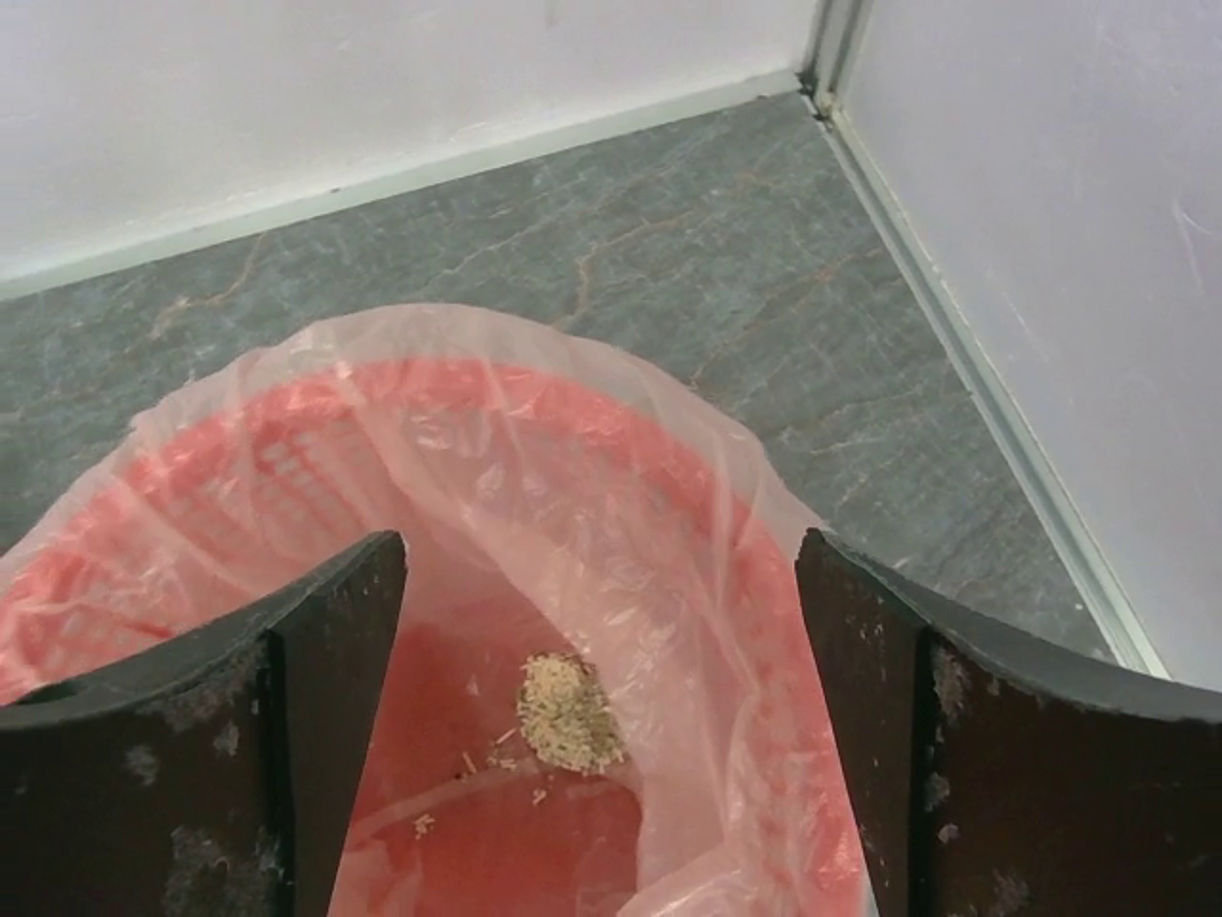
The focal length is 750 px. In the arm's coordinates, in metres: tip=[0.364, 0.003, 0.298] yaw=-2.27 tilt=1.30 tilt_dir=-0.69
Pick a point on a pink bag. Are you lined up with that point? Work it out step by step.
Pink bag: at (575, 505)
Where the gripper would land, going straight down: (619, 658)
Gap right in the picture ≈ -0.012 m
Gap up in the picture ≈ 0.046 m
Picture right, in the arm's axes = (cos(yaw), sin(yaw)) = (cos(-2.27), sin(-2.27)) = (-0.644, -0.765)
Picture up, in the arm's axes = (-sin(yaw), cos(yaw)) = (0.765, -0.644)
Move = gap right × picture right + gap up × picture up = -0.012 × (-0.644, -0.765) + 0.046 × (0.765, -0.644) = (0.043, -0.020) m
New position = tip + move = (0.364, 0.003) + (0.043, -0.020) = (0.407, -0.017) m
Distance to move = √(0.043² + (-0.020)²) = 0.047 m
Lined up (within 0.02 m)? 0.047 ≥ 0.02, so no
